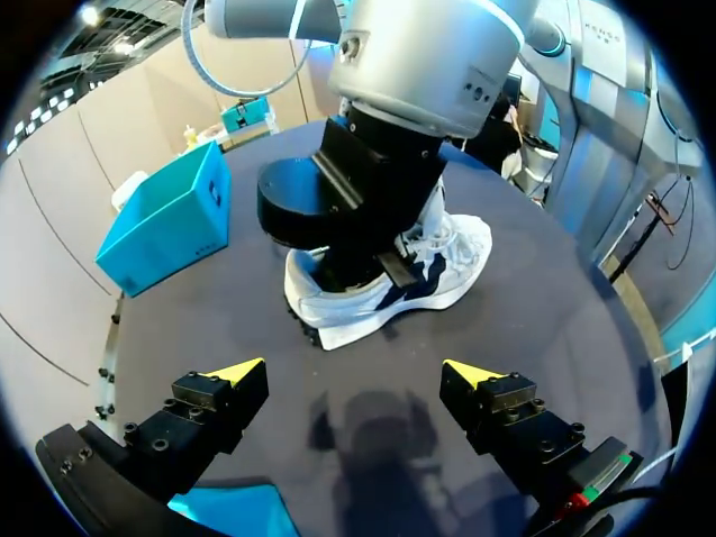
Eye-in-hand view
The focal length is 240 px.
The distance between the lens and the shoe at (447, 262) is two hundred sixty-three millimetres.
Going straight from the shoe at (447, 262) to the spot at (522, 390) covers two hundred sixteen millimetres.
The spot at (419, 242) appears at a camera distance of two hundred thirty-two millimetres.
In this photo, of the spot at (377, 471) and the spot at (522, 390), the more distant one is the spot at (377, 471).
Relative to the camera, the spot at (543, 375) is deeper than the spot at (253, 375) by one hundred twenty millimetres.
The distance from the spot at (456, 176) to the spot at (543, 375) is four hundred forty-four millimetres.
